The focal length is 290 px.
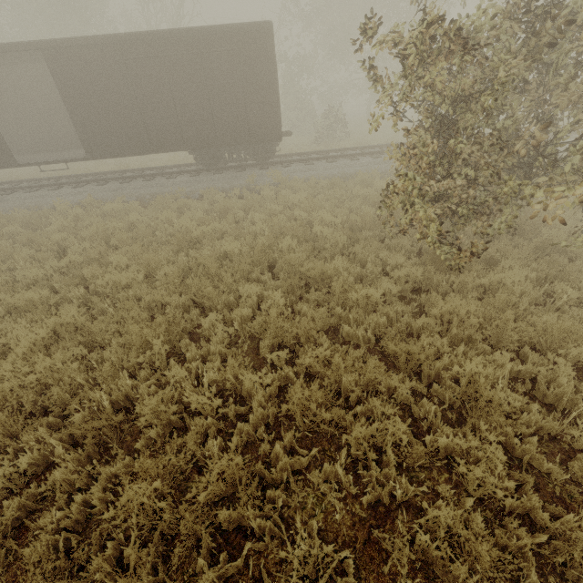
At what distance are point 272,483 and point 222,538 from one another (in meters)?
0.67

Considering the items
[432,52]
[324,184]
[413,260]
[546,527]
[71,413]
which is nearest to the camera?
[546,527]

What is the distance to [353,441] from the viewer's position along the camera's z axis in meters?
3.21

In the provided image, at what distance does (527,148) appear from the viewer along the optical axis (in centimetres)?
579

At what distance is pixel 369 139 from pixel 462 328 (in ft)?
57.2

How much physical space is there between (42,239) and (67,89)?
615 cm

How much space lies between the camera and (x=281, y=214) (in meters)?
9.23

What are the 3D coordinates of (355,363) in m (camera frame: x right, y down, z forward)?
(0.88, 0.99, 3.98)

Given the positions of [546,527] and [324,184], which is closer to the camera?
[546,527]

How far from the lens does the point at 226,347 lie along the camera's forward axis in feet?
16.6

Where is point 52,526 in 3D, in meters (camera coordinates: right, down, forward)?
(-2.35, 2.31, 2.87)

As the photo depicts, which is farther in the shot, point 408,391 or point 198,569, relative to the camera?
point 408,391

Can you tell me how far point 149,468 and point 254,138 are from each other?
12.1 m

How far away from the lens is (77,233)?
9539mm

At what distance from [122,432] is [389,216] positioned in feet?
20.2

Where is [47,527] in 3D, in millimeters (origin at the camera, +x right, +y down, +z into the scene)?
(-2341, 2271, 2801)

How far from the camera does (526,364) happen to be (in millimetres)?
4105

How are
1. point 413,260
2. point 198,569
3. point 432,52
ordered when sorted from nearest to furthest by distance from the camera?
point 198,569, point 432,52, point 413,260

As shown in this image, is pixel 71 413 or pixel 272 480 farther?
pixel 71 413

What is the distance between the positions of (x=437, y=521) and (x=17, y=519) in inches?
168

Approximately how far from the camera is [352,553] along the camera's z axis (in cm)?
272

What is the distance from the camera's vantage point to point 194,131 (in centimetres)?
1162

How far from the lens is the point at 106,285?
6.32m
